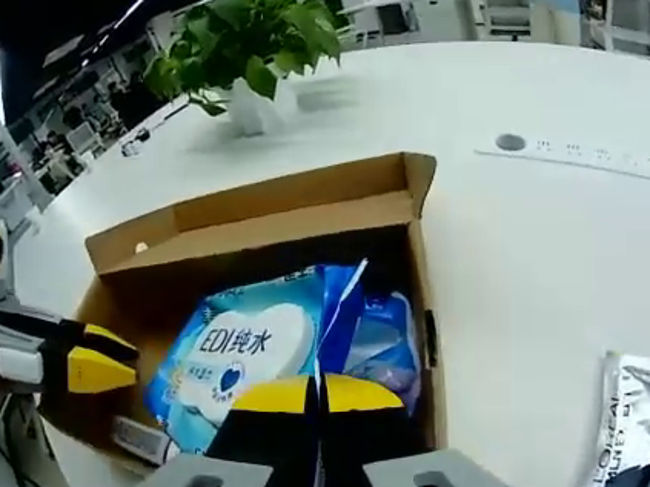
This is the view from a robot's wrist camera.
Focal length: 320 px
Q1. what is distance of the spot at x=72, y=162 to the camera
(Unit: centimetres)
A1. 388.1

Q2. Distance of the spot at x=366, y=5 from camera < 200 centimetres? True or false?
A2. False

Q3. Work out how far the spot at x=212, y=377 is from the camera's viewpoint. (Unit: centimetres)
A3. 16.7

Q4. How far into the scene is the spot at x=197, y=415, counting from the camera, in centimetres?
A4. 15.5

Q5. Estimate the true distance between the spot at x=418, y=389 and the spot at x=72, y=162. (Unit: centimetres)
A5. 566.2

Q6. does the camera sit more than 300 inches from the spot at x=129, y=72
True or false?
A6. False

